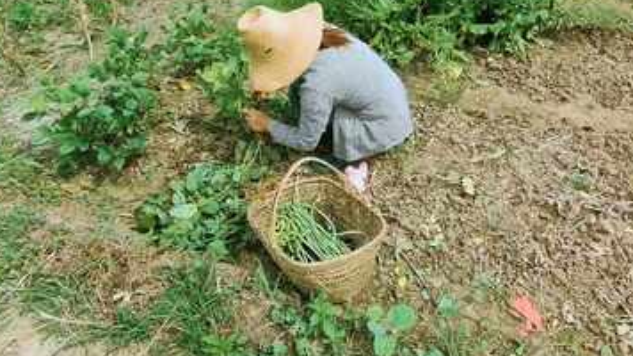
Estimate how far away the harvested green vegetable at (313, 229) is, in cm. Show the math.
Opposite edges: (275, 235), (346, 235)
Physical span: about 27.4 cm
Span in the image = 346 - 275 = 71 px
Focal length: about 620 px
Distance = focal length * physical span / span in the image = 620 * 27.4 / 71 = 239.3 cm
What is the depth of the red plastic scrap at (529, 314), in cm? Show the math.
Opposite edges: (519, 294), (536, 332)
Physical span: about 14.5 cm
Span in the image = sqrt((536 - 519)^2 + (332 - 294)^2) = 42 px
Distance = focal length * physical span / span in the image = 620 * 14.5 / 42 = 214.0 cm
